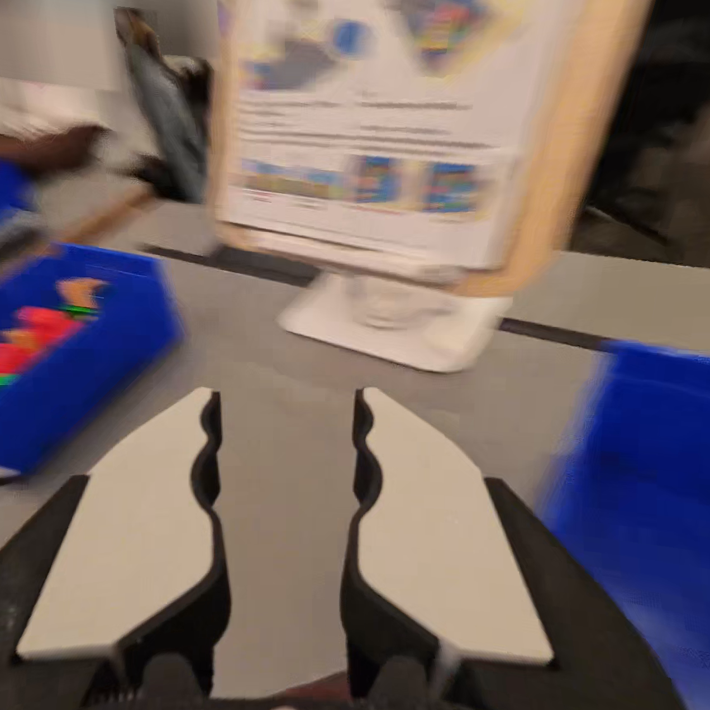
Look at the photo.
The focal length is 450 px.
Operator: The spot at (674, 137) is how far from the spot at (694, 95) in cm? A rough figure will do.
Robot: 10 cm
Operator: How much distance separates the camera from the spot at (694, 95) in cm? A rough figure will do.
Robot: 157 cm
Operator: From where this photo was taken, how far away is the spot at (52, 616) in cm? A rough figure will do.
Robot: 5 cm
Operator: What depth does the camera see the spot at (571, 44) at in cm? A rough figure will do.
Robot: 35 cm
